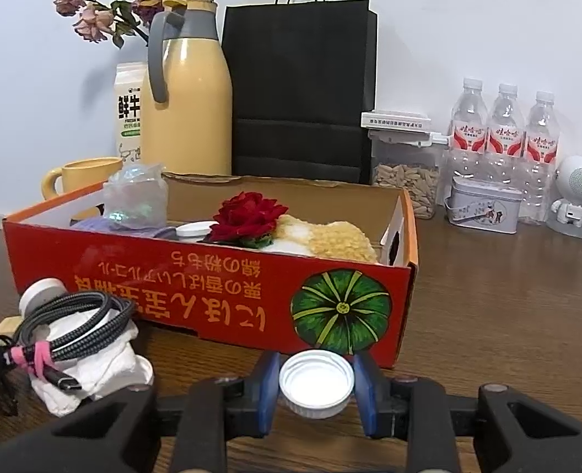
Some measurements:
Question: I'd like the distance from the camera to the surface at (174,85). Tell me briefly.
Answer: 52 cm or so.

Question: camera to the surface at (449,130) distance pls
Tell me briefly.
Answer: 65 cm.

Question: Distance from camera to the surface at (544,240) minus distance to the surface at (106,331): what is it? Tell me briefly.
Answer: Close to 30 cm.

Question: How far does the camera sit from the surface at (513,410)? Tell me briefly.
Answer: The camera is 8 cm from the surface at (513,410).

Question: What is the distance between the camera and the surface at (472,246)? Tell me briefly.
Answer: The camera is 48 cm from the surface at (472,246).

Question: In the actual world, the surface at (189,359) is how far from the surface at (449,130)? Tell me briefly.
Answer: 58 cm

